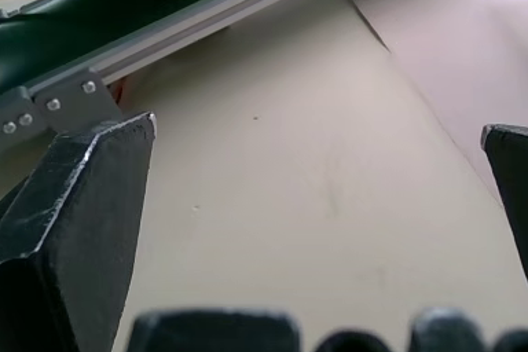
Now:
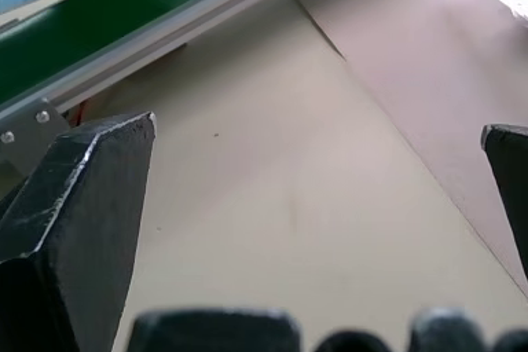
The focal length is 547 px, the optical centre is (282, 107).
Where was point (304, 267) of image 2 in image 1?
[343, 255]
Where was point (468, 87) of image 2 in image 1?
[515, 87]
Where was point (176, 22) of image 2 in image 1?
[225, 2]
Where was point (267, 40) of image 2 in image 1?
[311, 27]
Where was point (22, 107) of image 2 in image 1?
[69, 76]
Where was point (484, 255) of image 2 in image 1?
hidden
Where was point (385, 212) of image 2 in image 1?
[427, 206]
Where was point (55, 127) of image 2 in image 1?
[99, 98]
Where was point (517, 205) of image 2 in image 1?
on the gripper
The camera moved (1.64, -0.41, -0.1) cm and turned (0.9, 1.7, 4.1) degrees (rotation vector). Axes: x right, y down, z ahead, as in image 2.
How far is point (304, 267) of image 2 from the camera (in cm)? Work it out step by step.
Same point in image 1: (343, 255)
Lens distortion: small
Without the rotation = (343, 255) rotated by (-0.9, -1.7, -4.1) degrees = (338, 260)
Parallax in x = 338 - 304 = 34 px
Pixels from centre = 338 - 282 = 56 px
Depth = (focal length · move right - pixels from centre · move ahead) / parallax = (547 · 1.64 - 56 · (-0.1)) / 34 = (897.08 - (-5.6)) / 34 = 902.68 / 34 = 26.5 cm
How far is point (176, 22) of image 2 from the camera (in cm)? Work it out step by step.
Same point in image 1: (225, 2)
Lens distortion: small
Without the rotation = (225, 2) rotated by (-0.9, -1.7, -4.1) degrees = (202, 15)
Parallax in x = 202 - 176 = 26 px
Pixels from centre = 202 - 282 = -80 px
Depth = (focal length · move right - pixels from centre · move ahead) / parallax = (547 · 1.64 - (-80) · (-0.1)) / 26 = (897.08 - 8) / 26 = 889.08 / 26 = 34.2 cm
